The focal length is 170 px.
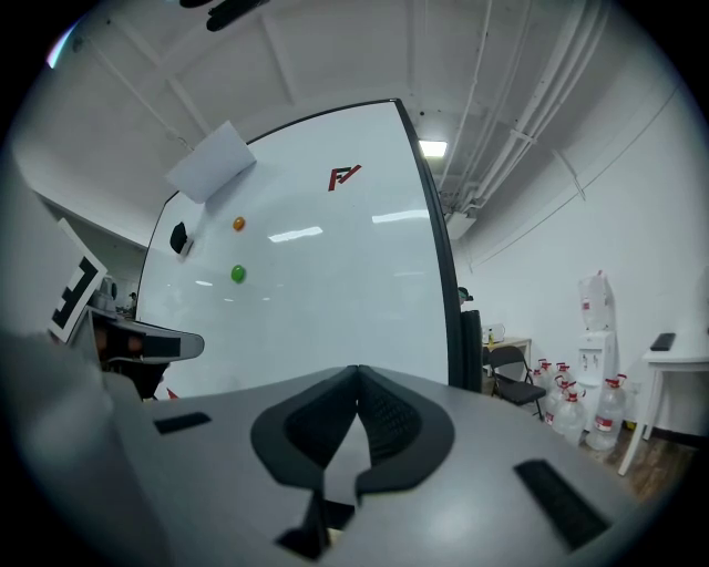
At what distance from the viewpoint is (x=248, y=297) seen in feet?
0.863

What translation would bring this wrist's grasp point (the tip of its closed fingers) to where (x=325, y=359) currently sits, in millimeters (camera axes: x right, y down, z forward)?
(-37, 51, 106)

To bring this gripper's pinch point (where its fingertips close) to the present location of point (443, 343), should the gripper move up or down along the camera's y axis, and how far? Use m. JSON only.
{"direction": "down", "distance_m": 0.023}

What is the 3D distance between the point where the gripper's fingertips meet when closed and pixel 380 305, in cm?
11.6

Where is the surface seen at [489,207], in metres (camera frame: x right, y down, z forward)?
(2.506, -1.427, 2.555)

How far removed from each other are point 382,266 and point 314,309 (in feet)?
0.373

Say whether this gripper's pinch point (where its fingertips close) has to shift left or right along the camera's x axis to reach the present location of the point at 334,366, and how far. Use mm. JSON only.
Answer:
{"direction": "left", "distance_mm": 24}

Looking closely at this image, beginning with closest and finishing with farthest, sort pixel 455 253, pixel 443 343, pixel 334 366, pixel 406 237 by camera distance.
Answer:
pixel 443 343 < pixel 334 366 < pixel 406 237 < pixel 455 253

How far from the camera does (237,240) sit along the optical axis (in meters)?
0.304

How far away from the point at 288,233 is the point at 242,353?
0.226m

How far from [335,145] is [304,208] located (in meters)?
0.184

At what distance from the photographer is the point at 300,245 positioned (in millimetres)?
263

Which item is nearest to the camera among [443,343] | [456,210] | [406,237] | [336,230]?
[443,343]

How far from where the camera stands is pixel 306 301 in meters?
0.237

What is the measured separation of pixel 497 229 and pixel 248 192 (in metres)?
3.524

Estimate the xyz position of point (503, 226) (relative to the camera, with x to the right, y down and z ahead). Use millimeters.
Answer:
(2481, -952, 2239)

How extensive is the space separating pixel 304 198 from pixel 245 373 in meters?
0.330

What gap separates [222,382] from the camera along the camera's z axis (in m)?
0.239

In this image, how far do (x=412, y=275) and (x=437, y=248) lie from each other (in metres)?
0.052

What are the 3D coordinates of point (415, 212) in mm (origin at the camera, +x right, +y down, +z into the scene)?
(88, -106, 235)

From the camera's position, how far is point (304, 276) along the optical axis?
0.248 meters

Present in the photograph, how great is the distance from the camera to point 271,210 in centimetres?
30.0

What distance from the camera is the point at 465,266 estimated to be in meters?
3.580

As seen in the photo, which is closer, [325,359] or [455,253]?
[325,359]

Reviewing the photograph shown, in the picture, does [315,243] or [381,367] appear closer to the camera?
[381,367]

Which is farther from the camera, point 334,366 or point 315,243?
point 315,243

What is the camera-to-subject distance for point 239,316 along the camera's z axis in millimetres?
259
